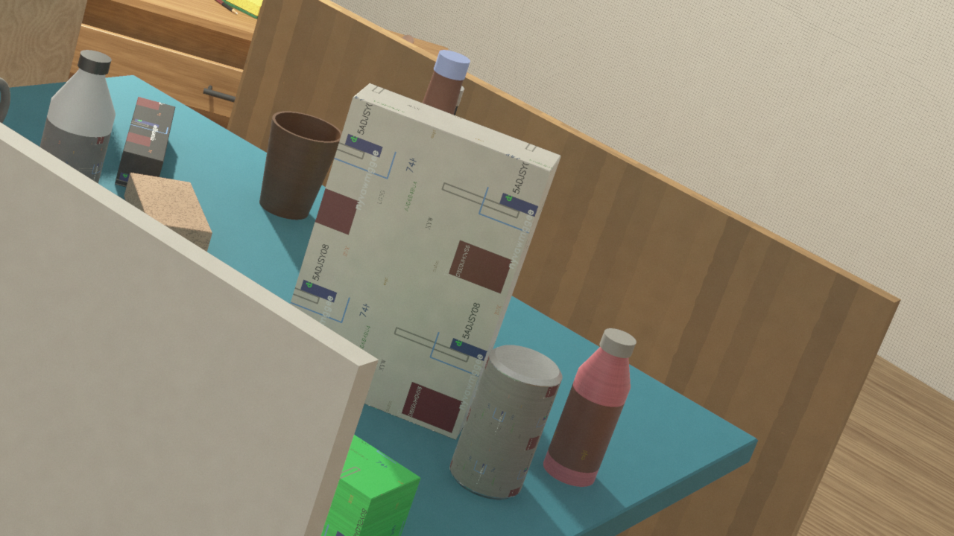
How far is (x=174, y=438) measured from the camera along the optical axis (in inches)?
48.40

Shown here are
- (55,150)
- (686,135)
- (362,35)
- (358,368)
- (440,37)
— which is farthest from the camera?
(440,37)

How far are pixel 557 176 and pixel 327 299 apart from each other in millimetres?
634

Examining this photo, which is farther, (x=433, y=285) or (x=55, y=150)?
(x=55, y=150)

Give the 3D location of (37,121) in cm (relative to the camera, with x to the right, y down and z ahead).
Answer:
(-48.7, -16.2, 207.7)

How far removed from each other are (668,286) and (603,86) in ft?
10.538

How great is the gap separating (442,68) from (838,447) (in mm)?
2743

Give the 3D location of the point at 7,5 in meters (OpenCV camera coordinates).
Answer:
(-0.562, -0.314, 2.241)

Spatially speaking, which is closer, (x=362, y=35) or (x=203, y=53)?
(x=362, y=35)

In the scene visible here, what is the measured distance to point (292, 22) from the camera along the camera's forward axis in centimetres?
244.6

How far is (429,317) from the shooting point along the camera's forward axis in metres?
1.668

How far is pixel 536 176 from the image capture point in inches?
63.16

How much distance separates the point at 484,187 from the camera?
5.307ft

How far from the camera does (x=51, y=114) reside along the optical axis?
5.916 feet

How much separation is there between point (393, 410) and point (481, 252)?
0.177m

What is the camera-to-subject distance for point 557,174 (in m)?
2.257

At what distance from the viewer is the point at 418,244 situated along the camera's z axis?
1.648 meters

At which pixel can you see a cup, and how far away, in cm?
[297, 163], 201.3 cm
